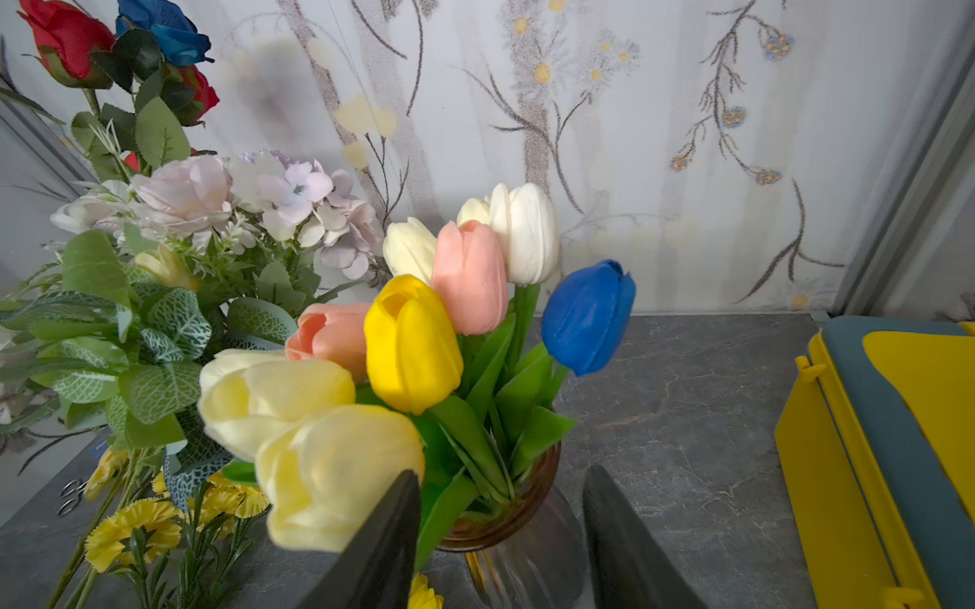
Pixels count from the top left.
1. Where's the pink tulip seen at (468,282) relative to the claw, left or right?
Left, I think.
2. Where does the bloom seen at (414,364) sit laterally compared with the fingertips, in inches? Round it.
Probably 1 in left.
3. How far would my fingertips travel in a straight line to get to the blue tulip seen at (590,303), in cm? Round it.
Approximately 7 cm.
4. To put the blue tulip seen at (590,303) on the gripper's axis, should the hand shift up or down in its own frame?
Go up.
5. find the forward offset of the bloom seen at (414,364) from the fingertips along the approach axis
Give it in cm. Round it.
Roughly 3 cm.
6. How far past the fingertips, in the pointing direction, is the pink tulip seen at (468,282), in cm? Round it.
6 cm or so.
